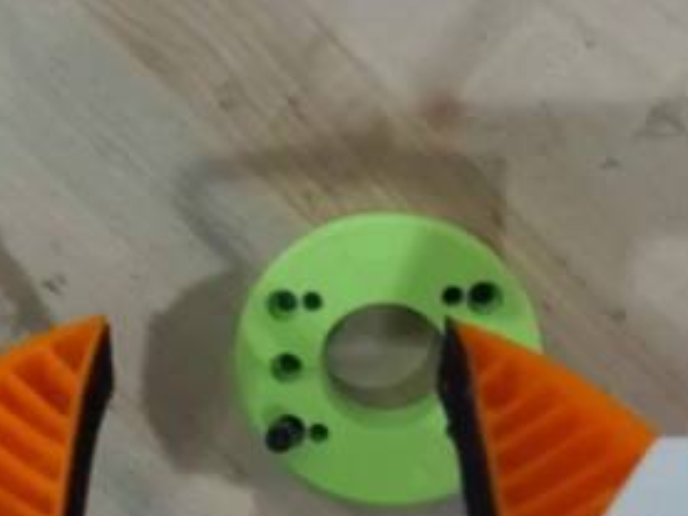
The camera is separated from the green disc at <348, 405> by 0.28m.
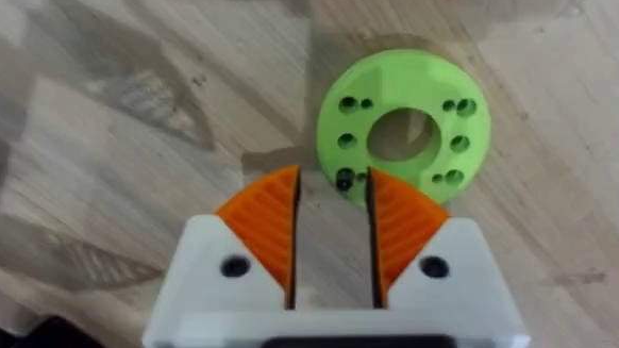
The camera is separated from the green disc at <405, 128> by 0.21m.
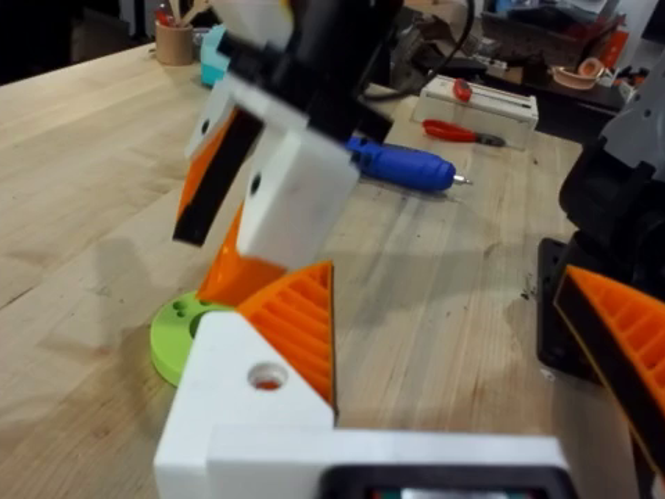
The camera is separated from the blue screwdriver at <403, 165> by 0.59m.
